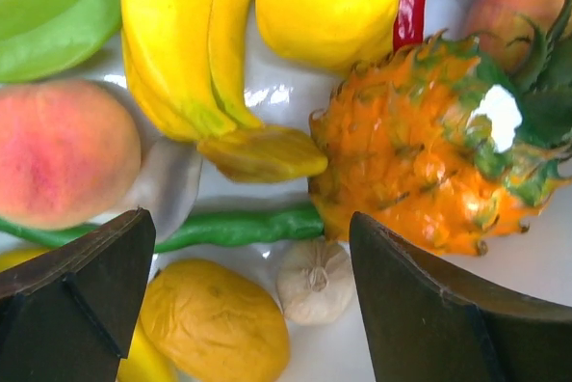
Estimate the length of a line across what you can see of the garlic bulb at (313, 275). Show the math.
True size ≈ 4.7 cm
Edge pixels: (308, 240), (322, 324)
Apparent size = √((322 - 308)² + (324 - 240)²) = 85 px
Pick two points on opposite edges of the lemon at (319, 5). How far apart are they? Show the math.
True size ≈ 6.4 cm
Edge pixels: (254, 5), (398, 5)
Apparent size = 398 - 254 = 144 px
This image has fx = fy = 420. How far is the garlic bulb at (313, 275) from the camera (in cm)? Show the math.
Depth = focal length · true size / apparent size = 420 · 4.7 / 85 = 23.2 cm
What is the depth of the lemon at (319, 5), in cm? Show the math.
Depth = focal length · true size / apparent size = 420 · 6.4 / 144 = 18.7 cm
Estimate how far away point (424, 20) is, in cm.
22.0
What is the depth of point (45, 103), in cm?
17.9
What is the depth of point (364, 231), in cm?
12.5
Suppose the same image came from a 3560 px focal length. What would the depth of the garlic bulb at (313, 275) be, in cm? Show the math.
Depth = focal length · true size / apparent size = 3560 · 4.7 / 85 = 196.8 cm
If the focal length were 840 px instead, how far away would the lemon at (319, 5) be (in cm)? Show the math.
Depth = focal length · true size / apparent size = 840 · 6.4 / 144 = 37.3 cm
